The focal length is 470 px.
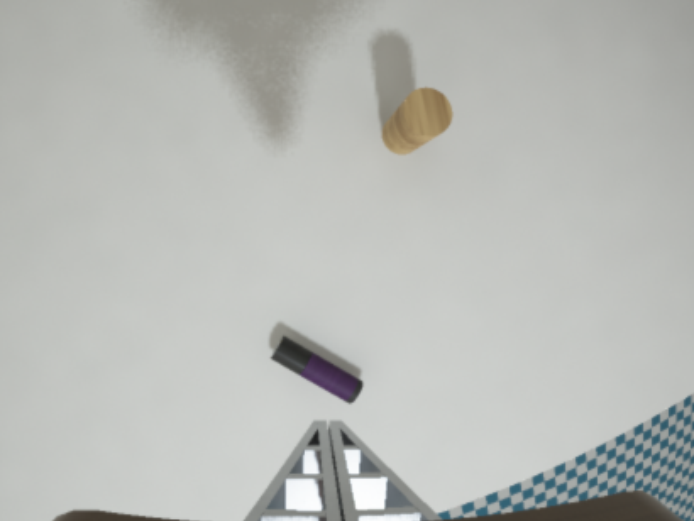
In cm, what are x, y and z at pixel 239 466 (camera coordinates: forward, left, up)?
(25.2, 6.2, -12.1)

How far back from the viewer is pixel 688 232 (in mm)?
263

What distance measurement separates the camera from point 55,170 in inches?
8.98

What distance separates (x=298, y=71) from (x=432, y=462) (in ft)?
0.773

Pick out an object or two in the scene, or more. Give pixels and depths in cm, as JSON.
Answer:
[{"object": "battery", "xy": [317, 369], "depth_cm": 23.6}, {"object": "cylinder", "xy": [417, 120], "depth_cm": 18.5}]

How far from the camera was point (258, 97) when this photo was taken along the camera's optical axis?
0.235m

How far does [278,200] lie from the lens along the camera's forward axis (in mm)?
241

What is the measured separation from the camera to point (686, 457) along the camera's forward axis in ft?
4.260

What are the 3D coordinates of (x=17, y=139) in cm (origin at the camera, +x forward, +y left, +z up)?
(22.4, 19.2, 7.6)

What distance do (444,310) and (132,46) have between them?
22.8 cm

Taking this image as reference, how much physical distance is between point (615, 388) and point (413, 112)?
8.75 inches

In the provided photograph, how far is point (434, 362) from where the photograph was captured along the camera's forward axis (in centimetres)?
25.5

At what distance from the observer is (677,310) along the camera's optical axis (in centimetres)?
26.7

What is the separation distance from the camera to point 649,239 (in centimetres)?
26.1
